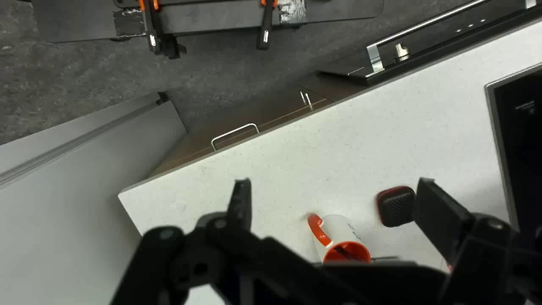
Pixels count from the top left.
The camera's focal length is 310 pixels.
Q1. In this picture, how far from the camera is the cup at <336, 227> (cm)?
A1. Roughly 56 cm.

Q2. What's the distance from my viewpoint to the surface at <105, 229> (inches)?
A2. It's 26 in away.

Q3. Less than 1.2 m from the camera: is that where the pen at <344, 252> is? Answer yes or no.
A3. Yes

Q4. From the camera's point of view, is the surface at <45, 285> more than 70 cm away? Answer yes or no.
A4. No

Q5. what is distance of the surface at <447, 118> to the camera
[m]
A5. Looks like 0.56 m.

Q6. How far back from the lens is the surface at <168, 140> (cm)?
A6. Depth: 124 cm.

